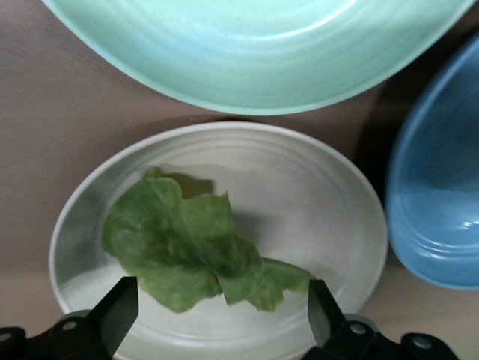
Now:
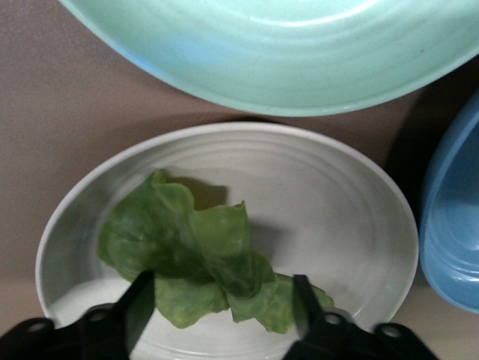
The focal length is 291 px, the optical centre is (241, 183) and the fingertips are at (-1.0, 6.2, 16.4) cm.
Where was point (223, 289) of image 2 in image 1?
[214, 273]
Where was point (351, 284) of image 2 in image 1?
[333, 266]
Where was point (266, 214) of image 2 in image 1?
[251, 204]
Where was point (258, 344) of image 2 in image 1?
[252, 327]
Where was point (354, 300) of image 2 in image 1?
[336, 280]
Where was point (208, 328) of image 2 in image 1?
[204, 312]
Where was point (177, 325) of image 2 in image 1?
[176, 311]
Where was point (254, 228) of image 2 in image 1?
[241, 217]
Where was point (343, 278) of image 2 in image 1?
[326, 261]
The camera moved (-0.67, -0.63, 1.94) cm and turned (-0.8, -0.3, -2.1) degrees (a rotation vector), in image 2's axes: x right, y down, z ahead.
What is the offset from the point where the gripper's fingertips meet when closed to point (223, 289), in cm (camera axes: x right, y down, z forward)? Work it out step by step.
In image 1: (214, 273)
Lens distortion: small
Corrected for the turn = (214, 273) rotated by (0.8, 0.3, 2.1) degrees = (212, 268)
Disparity in y = 268 - 289 = -21 px
Pixels from centre = 268 - 183 = 85 px
Depth = (focal length · move down - pixels from centre · move ahead) / disparity = (291 · (-0.63) - 85 · 1.94) / (-21) = (-183.33 - 164.9) / (-21) = -348.23 / (-21) = 16.6 cm
Right of the camera = (x - centre x) · depth / focal length = (223 - 241) · 16.6 / 291 = -1.0 cm
Down from the camera = (y - centre y) · depth / focal length = (289 - 183) · 16.6 / 291 = 6.0 cm
Offset = (right, down, depth) - fingertips = (-1.0, 6.0, 16.6) - (-1.0, 6.2, 16.4) = (0.0, -0.2, 0.2) cm
Between the fingers? yes
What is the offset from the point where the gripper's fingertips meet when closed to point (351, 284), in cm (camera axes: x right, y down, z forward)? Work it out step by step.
In image 1: (333, 266)
Lens distortion: small
Corrected for the turn = (333, 266) rotated by (0.8, 0.3, 2.1) degrees = (331, 265)
Disparity in x = 331 - 351 = -20 px
Pixels from centre = 331 - 241 = 90 px
Depth = (focal length · move right - pixels from centre · move ahead) / disparity = (291 · (-0.67) - 90 · 1.94) / (-20) = (-194.97 - 174.6) / (-20) = -369.57 / (-20) = 18.5 cm
Right of the camera = (x - centre x) · depth / focal length = (351 - 241) · 18.5 / 291 = 7.0 cm
Down from the camera = (y - centre y) · depth / focal length = (284 - 183) · 18.5 / 291 = 6.4 cm
Offset = (right, down, depth) - fingertips = (7.0, 6.4, 18.5) - (-1.0, 6.2, 16.4) = (8.0, 0.2, 2.1) cm
Between the fingers? no
